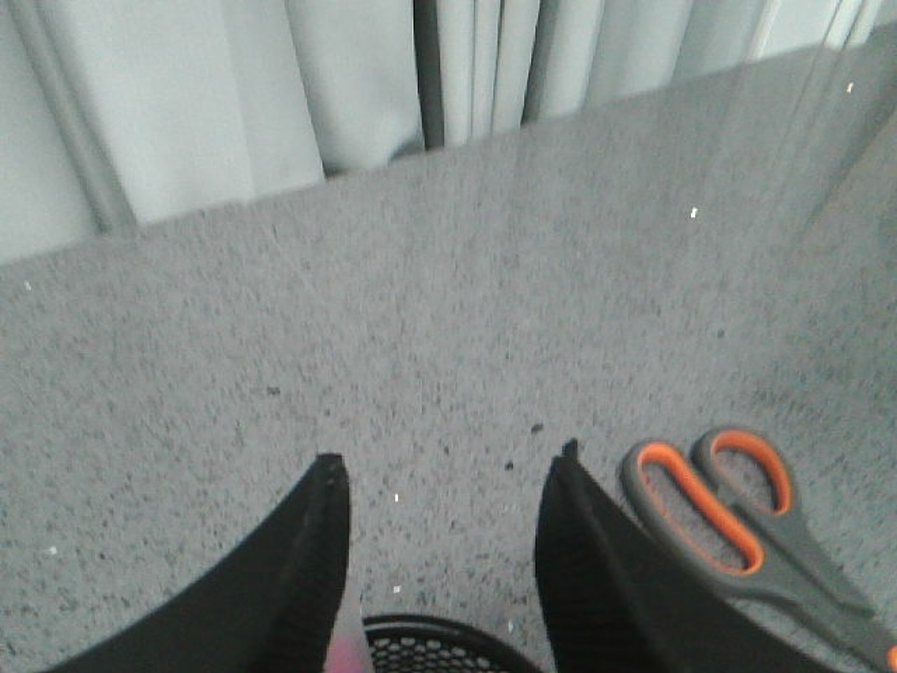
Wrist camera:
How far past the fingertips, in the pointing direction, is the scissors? about 0.122 m
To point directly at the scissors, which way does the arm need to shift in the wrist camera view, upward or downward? down
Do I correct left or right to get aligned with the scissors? right
